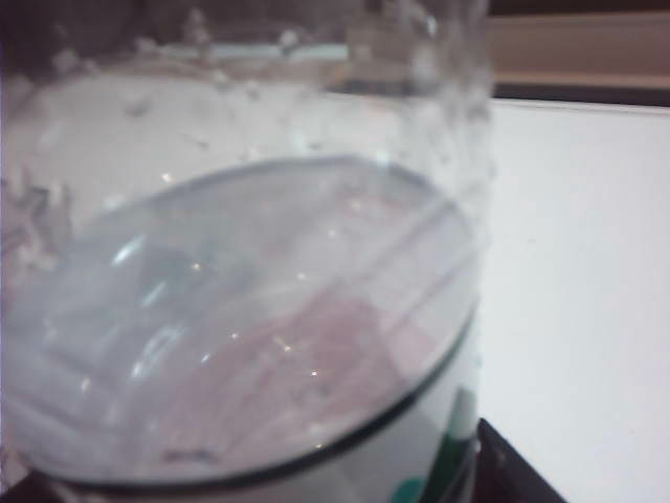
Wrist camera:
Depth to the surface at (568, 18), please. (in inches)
18.3 in

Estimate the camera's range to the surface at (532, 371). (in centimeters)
19.6 cm

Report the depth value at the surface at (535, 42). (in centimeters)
48.9 cm

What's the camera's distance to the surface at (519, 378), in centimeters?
19.4 cm

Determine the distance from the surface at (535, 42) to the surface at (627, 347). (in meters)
0.392 m

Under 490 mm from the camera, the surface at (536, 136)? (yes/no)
yes

